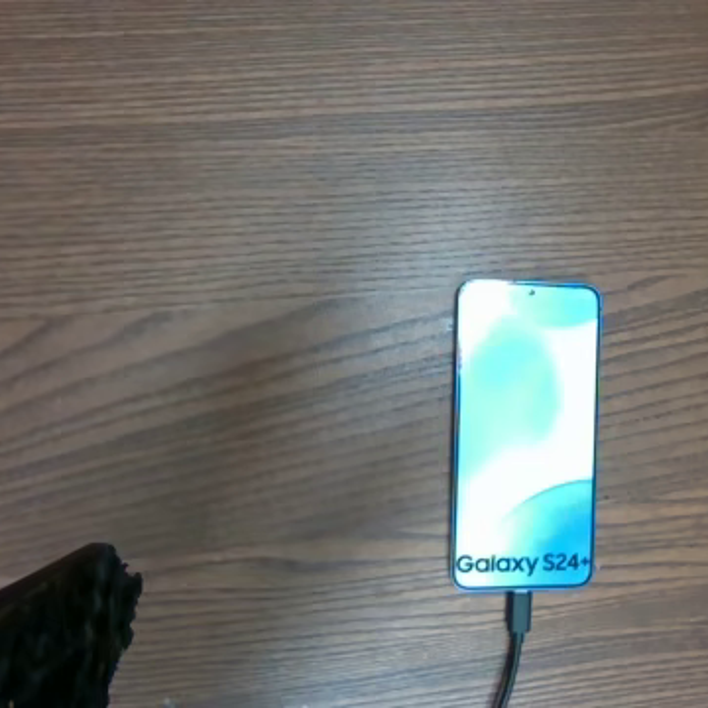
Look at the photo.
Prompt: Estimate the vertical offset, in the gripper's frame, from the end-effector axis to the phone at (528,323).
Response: down by 5.8cm

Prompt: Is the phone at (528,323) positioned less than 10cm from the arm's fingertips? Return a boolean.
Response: false

